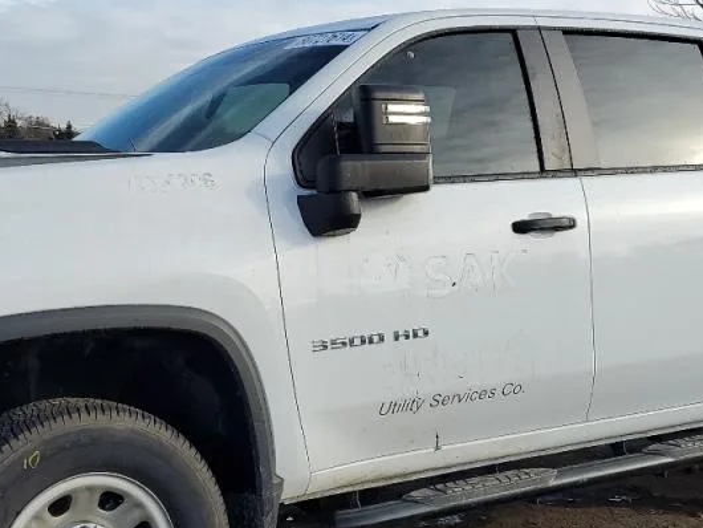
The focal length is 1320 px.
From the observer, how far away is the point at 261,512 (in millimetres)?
4010

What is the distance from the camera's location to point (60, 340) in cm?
376

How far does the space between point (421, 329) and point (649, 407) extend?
45.8 inches

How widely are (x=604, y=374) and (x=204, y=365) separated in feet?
4.91

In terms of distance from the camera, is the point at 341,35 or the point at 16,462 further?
the point at 341,35

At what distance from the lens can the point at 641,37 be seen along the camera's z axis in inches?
201

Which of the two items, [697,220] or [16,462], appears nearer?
[16,462]

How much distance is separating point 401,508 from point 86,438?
1.11 meters

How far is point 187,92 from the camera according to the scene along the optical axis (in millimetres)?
4812

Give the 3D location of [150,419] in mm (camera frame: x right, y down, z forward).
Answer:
(-571, 444, 3755)

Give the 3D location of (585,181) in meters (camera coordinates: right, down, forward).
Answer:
(0.83, -0.29, 4.64)

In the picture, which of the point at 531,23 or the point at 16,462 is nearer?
the point at 16,462

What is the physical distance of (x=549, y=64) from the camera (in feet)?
15.5

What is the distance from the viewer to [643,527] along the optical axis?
565 cm

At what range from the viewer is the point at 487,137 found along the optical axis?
4517mm

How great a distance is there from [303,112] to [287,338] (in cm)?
73

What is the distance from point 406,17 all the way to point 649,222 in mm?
1144

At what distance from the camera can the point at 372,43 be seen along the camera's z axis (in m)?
4.39

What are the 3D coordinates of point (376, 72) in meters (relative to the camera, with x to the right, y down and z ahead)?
(0.08, -0.63, 4.35)

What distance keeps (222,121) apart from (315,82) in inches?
13.6

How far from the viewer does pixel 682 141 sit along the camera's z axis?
502 centimetres
